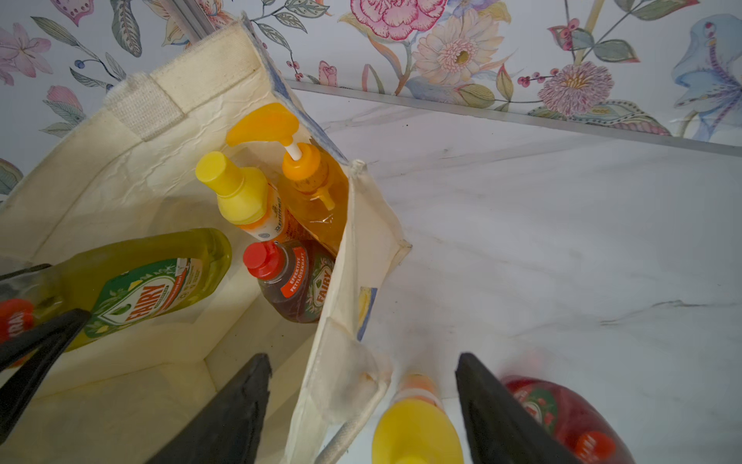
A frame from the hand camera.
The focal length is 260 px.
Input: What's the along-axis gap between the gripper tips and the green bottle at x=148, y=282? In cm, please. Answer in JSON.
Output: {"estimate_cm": 9}
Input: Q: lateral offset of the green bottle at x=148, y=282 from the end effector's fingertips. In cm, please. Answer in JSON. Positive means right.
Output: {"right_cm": -16}
